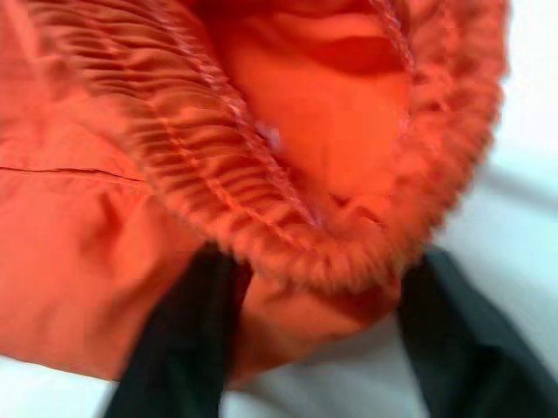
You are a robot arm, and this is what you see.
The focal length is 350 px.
From the lens, point (89, 42) is about 7.6 centimeters away.
Taking depth into account, point (333, 181) and point (330, 163) are 0.6 centimeters apart.
From where the picture was taken, point (269, 197) is about 7.2 centimeters away.
